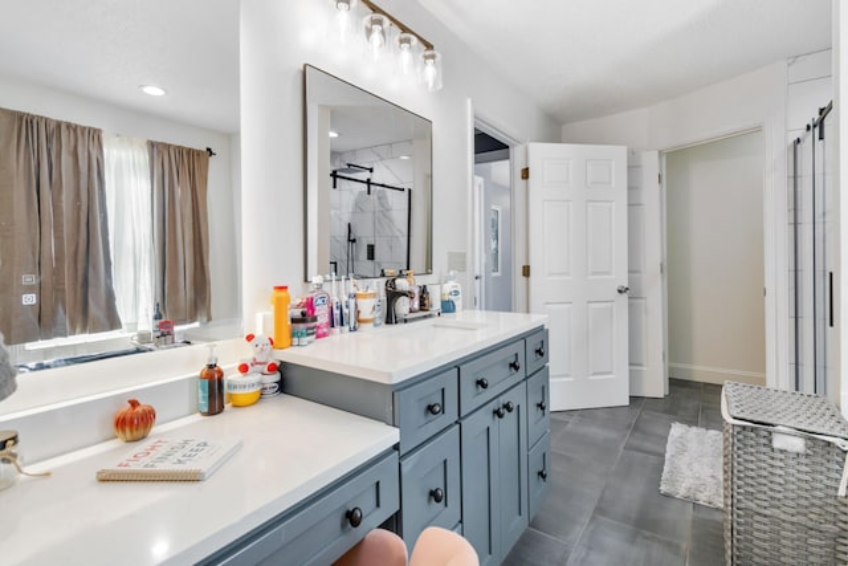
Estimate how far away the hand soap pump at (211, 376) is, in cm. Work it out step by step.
Opposite edges: (211, 345), (211, 416)
Real size across the line of sight: about 18.5 cm
Size in pixels = 416 - 345 = 71 px
Focal length: about 410 px
Depth = focal length * real size / size in pixels = 410 * 18.5 / 71 = 106.8 cm
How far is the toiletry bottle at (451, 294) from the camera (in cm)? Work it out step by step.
Opposite edges: (450, 270), (452, 312)
Real size across the line of sight: about 21.4 cm
Size in pixels = sqrt((452 - 450)^2 + (312 - 270)^2) = 42 px
Depth = focal length * real size / size in pixels = 410 * 21.4 / 42 = 208.9 cm
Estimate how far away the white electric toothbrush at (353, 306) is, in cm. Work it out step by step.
Opposite edges: (352, 275), (353, 331)
Real size across the line of sight: about 21.4 cm
Size in pixels = sqrt((353 - 352)^2 + (331 - 275)^2) = 56 px
Depth = focal length * real size / size in pixels = 410 * 21.4 / 56 = 156.7 cm
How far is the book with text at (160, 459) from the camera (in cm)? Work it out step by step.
Opposite edges: (96, 479), (241, 442)
Real size across the line of sight: about 28.1 cm
Size in pixels = sqrt((241 - 96)^2 + (479 - 442)^2) = 150 px
Depth = focal length * real size / size in pixels = 410 * 28.1 / 150 = 76.8 cm
